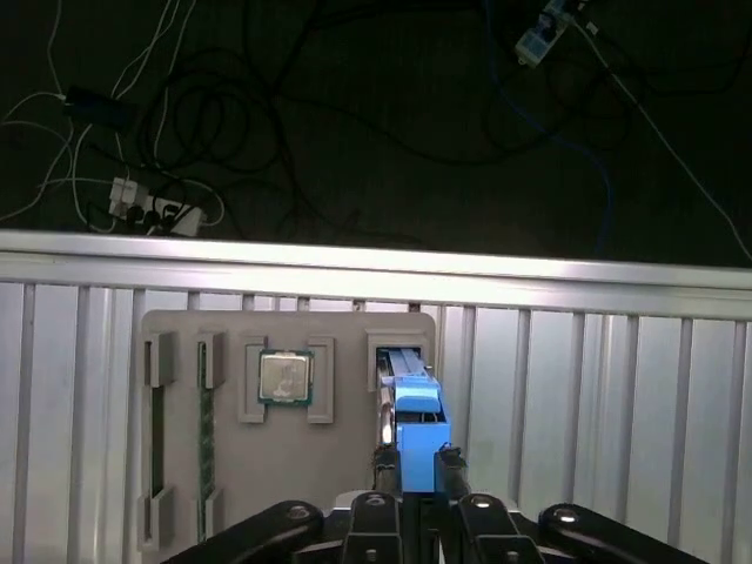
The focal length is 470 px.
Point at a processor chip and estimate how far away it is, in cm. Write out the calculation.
Position in the image: (286, 370)
Endpoints: (284, 403), (286, 351)
Size in pixels = sqrt((286 - 284)^2 + (403 - 351)^2) = 52 px
Physical size: about 3.5 cm
Distance = focal length * physical size / size in pixels = 470 * 3.5 / 52 = 31.6 cm
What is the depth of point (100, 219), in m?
1.150
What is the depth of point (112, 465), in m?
0.329
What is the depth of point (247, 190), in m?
1.150
